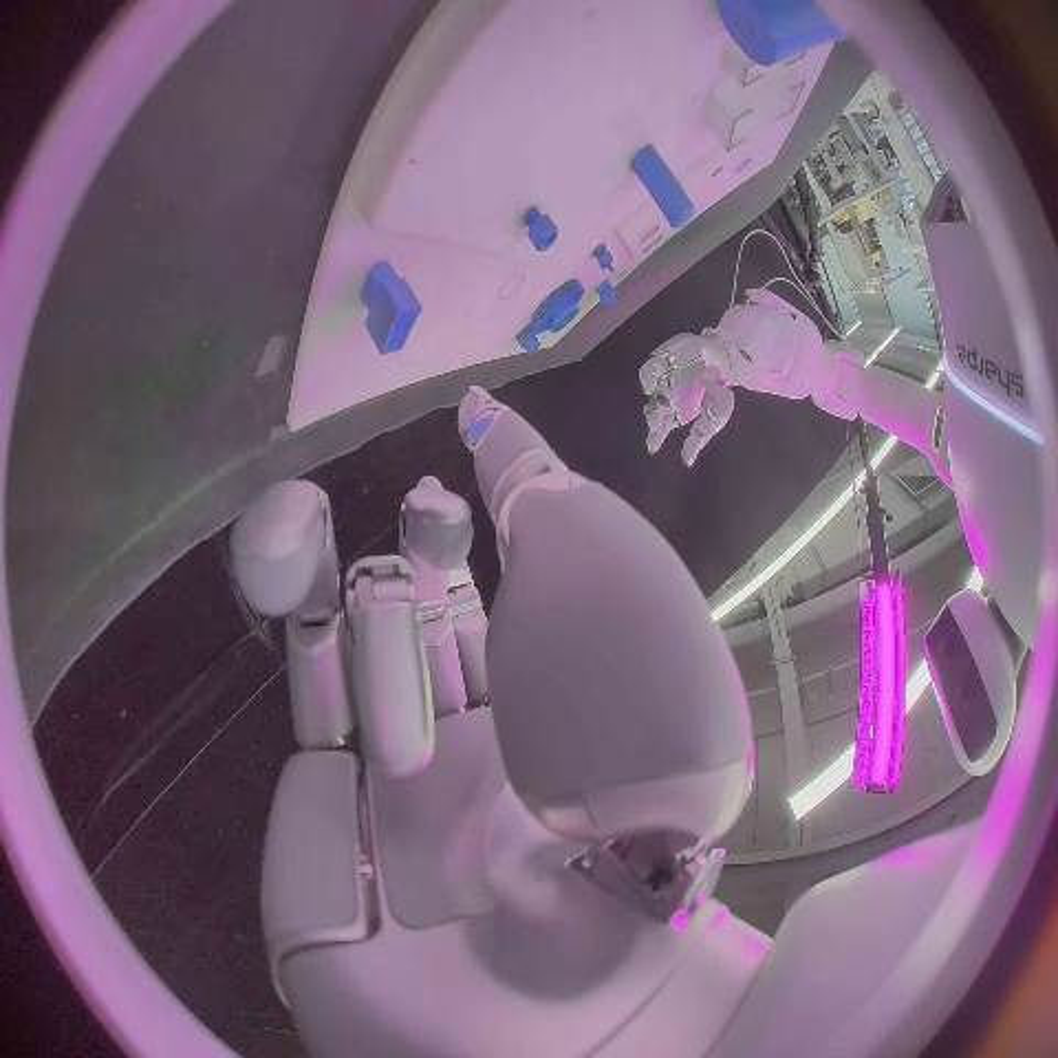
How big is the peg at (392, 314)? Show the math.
True size ≈ 3.1 cm
Opposite edges: (385, 264), (398, 351)
Apparent size = √((398 − 385)² + (351 − 264)²) = 88 px
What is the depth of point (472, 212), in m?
0.090
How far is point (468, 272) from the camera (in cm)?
14.5
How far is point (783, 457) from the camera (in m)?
1.079
